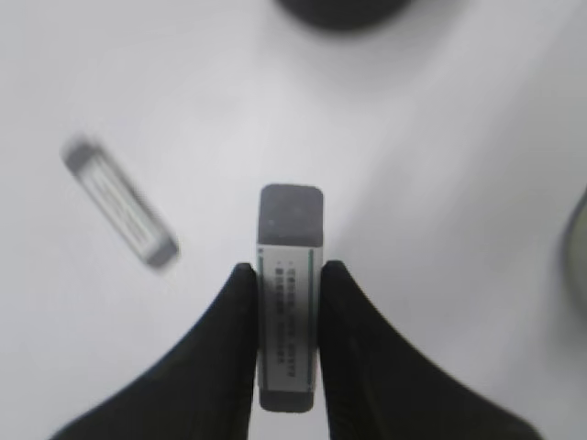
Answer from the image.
Quick one: depth of the eraser seen at x=289, y=274? Answer in centimeters. Roughly is fine. Write numbers in words.
Answer: Ten centimetres.
